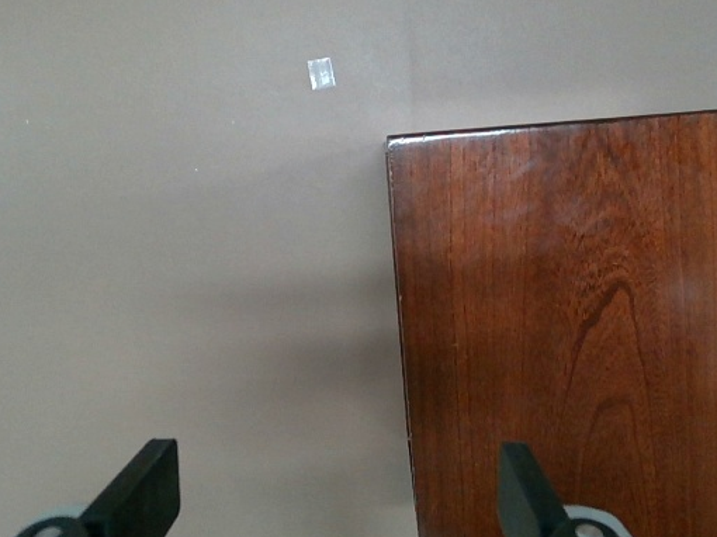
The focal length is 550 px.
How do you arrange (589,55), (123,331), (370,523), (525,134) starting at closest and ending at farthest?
(525,134)
(589,55)
(123,331)
(370,523)

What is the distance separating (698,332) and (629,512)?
0.149 meters

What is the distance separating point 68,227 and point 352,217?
305 mm

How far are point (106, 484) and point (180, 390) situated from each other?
0.150 metres

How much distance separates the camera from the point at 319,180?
0.574 m

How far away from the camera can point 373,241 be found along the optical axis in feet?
1.922

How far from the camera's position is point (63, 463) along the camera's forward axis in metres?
0.645

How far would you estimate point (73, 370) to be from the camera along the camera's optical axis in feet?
2.042

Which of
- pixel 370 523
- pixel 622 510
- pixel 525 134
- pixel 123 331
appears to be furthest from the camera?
pixel 370 523

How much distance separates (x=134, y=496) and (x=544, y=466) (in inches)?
13.88

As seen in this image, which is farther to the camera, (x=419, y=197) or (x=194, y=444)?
(x=194, y=444)

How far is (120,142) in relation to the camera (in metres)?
0.570

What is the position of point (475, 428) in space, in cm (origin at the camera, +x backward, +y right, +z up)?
(-40.2, 8.6, -11.7)

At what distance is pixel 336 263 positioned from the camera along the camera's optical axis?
1.942 feet

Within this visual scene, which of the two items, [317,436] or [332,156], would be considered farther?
[317,436]

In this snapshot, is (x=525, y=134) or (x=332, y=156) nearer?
(x=525, y=134)

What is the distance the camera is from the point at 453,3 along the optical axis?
1.757 ft

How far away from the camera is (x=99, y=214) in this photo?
58.6cm

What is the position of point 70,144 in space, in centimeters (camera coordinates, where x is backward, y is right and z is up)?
(-57.1, -30.1, 13.1)

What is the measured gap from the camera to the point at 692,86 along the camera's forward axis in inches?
21.54

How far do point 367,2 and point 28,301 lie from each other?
1.592 ft

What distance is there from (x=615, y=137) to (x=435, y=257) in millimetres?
146

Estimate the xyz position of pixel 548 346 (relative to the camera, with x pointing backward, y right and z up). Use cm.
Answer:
(-38.9, 13.7, -5.6)
